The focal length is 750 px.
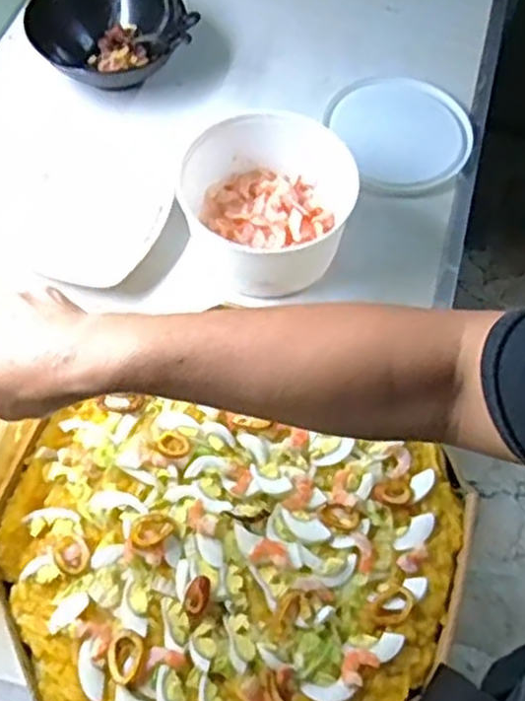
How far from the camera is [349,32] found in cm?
89.3

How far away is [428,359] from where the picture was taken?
380 millimetres

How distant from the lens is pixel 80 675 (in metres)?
0.540

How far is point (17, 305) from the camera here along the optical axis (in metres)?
0.467

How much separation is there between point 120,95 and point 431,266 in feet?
1.334

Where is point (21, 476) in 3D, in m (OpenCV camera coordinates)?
(-0.188, 0.099, 0.609)

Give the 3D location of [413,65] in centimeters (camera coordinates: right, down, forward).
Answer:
(17.9, -33.6, 85.9)

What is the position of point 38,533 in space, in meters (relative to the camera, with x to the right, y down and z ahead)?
(-0.168, 0.139, 0.587)

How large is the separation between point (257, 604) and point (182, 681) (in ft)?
0.237

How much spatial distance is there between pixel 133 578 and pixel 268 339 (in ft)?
0.850

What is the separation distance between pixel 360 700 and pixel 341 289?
14.96 inches

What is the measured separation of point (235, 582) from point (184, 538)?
51 mm

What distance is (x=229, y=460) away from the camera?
61.1cm

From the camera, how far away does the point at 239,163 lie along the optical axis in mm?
756

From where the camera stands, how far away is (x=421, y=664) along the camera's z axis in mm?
548

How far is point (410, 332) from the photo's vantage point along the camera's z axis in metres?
0.384

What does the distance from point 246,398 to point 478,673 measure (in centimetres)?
102.6

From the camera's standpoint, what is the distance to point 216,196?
76.1 centimetres
